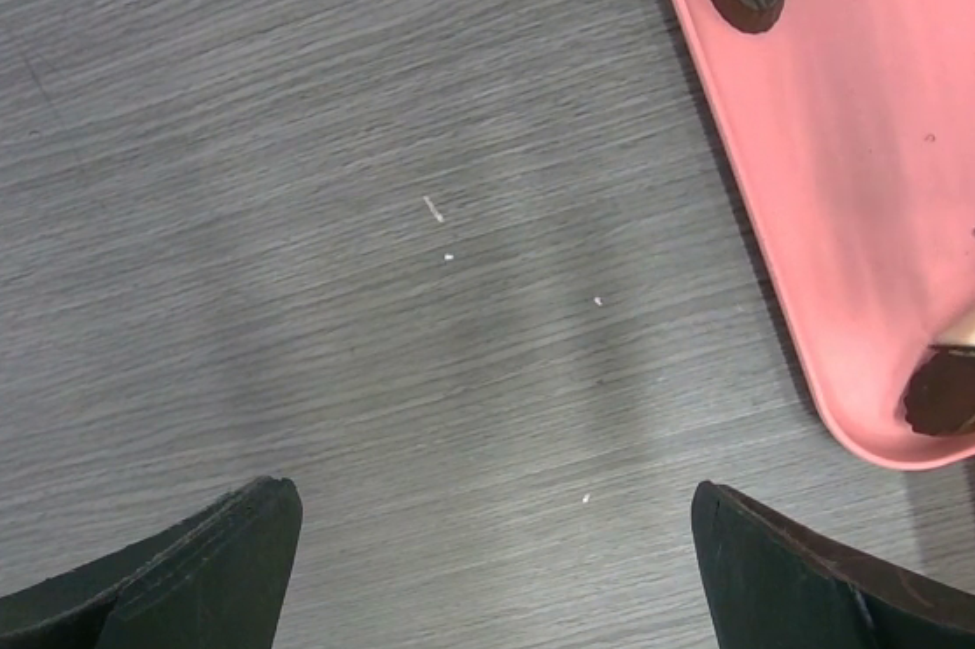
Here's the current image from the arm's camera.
1. need to line the fingers up with the chocolate at (953, 396), which way, left or right?
right
2. How much approach distance remains between the fingertips and the chocolate at (953, 396)? Use cm.
6.4
3. Along the approach axis, how far is the pink tray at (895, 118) ahead of the jaws? Use cm.
13.8
4. Q: lateral offset of the pink tray from the end effector's fingertips. Use cm.
right by 13.4
